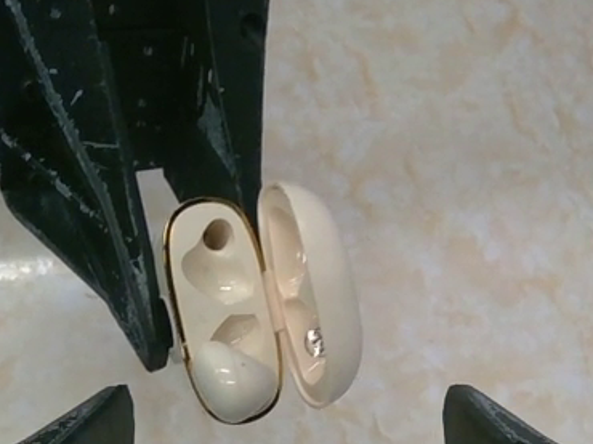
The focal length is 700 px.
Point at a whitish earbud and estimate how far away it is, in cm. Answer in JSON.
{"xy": [234, 380], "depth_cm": 15.8}
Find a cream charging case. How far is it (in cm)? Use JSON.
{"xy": [263, 290], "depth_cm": 16.4}
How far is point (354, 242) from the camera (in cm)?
57.6
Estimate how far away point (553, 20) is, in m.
0.711
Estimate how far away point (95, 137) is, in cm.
16.3
